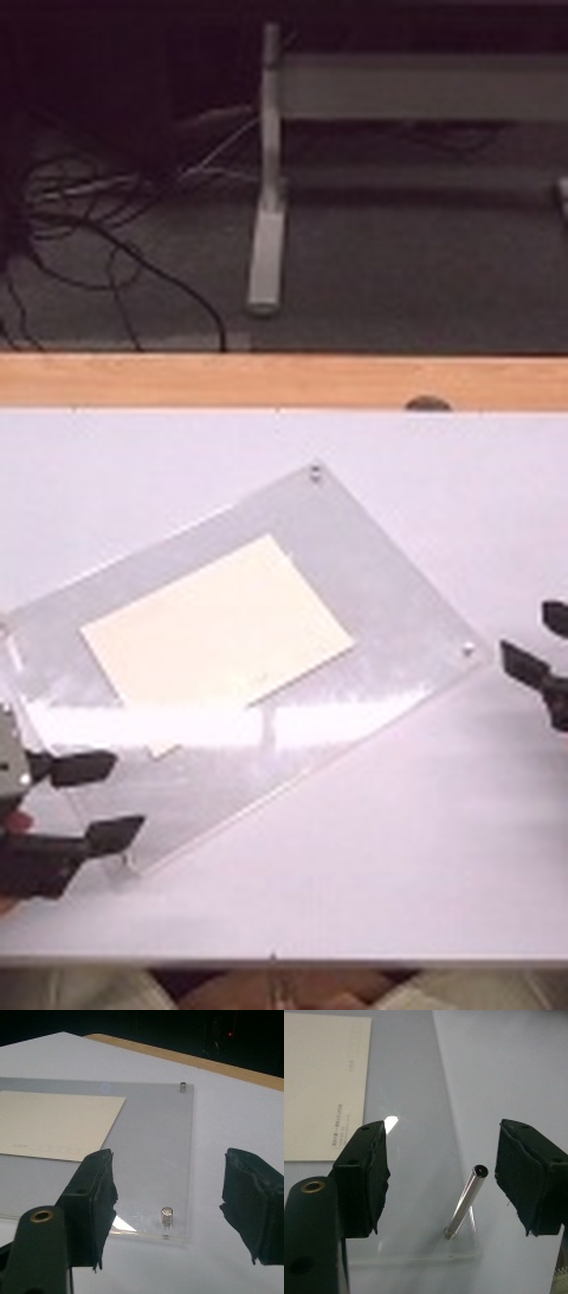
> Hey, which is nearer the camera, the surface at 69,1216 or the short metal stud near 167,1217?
The surface at 69,1216.
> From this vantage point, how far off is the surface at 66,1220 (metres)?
0.070 m.
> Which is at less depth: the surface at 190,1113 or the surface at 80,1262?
The surface at 80,1262.
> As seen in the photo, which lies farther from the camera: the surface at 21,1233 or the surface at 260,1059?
The surface at 260,1059.
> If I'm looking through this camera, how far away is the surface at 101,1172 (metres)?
0.084 m.
